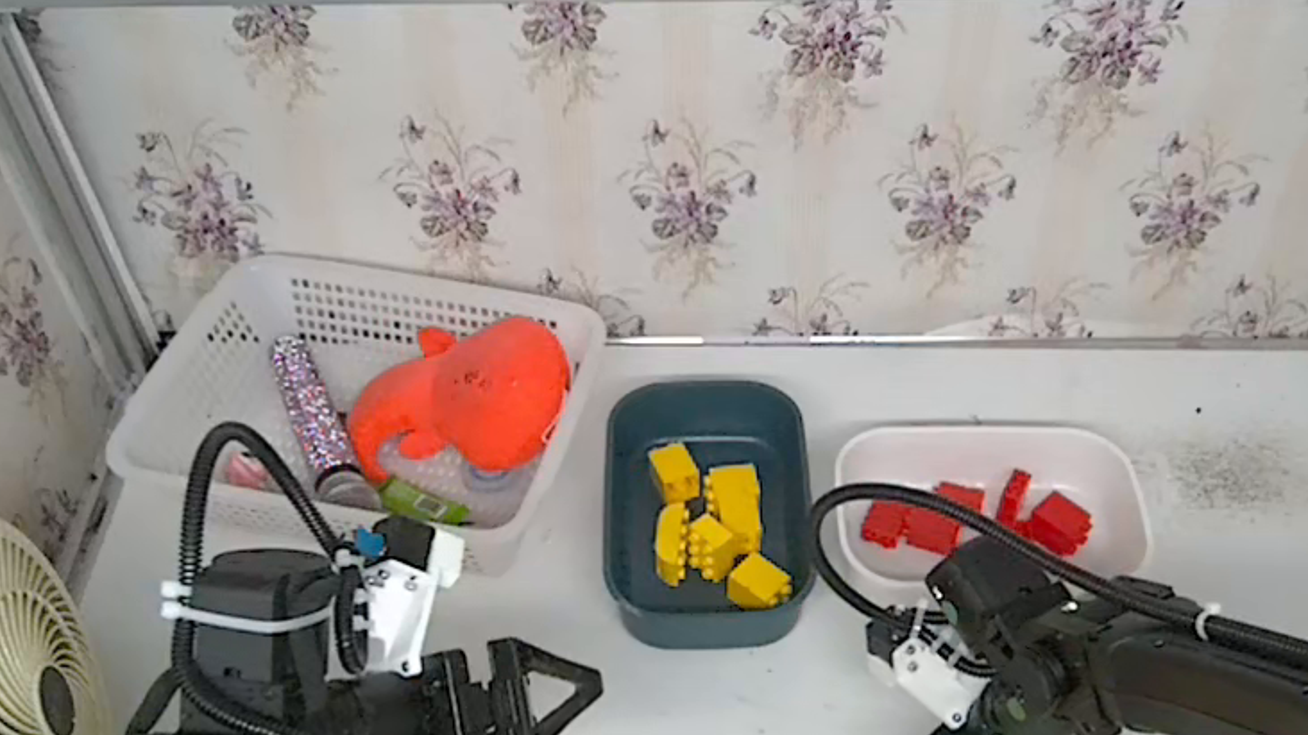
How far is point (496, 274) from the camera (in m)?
1.23
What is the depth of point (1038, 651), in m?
0.71
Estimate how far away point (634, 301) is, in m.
1.25
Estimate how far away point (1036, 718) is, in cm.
72.3
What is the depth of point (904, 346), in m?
1.28
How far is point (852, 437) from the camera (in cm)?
109.0
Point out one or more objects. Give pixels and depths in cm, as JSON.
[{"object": "yellow lego brick", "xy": [755, 582], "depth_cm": 103.4}, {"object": "yellow lego brick", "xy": [730, 492], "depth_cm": 109.3}, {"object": "purple bottle in basket", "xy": [319, 424], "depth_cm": 110.6}, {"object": "red toy in basket", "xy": [491, 397], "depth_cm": 107.1}]
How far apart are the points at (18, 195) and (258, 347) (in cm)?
22.1
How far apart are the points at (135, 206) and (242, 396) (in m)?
0.21
